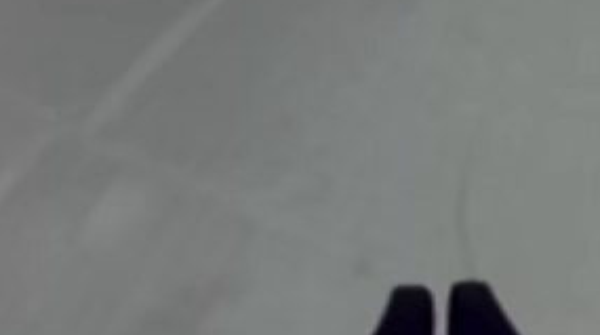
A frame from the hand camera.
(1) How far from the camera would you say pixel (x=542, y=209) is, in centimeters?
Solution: 39.5 centimeters.
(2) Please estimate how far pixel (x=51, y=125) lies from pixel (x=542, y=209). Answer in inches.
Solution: Around 9.8 inches, point to point.
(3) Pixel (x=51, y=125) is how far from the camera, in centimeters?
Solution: It's about 39.6 centimeters away.
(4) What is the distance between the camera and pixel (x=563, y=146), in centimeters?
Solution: It's about 42.9 centimeters away.
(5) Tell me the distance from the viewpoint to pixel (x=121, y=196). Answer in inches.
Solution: The depth is 14.5 inches.
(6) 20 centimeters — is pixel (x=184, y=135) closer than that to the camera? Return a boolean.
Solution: False
